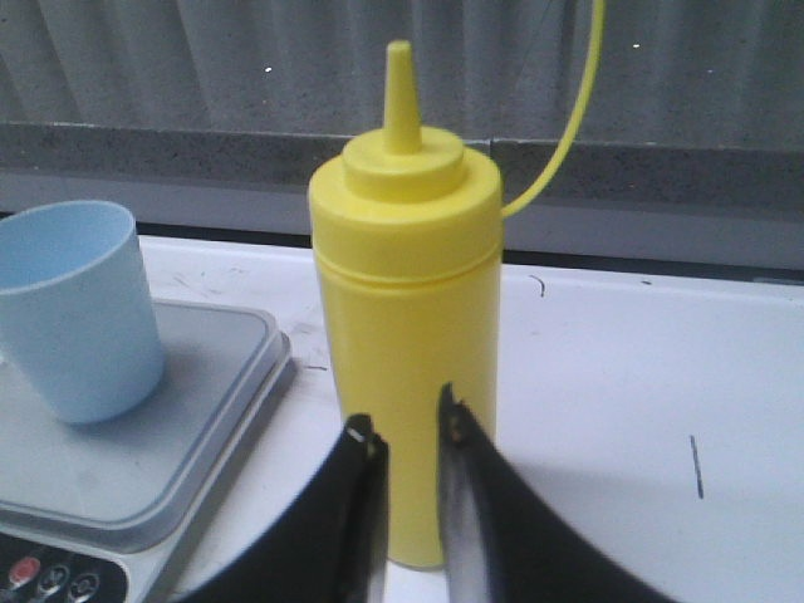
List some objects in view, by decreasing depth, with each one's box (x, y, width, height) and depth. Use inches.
silver kitchen scale: [0, 302, 290, 301], 10.0 in
light blue cup: [0, 201, 165, 222], 9.9 in
yellow squeeze bottle: [309, 41, 194, 527], 7.2 in

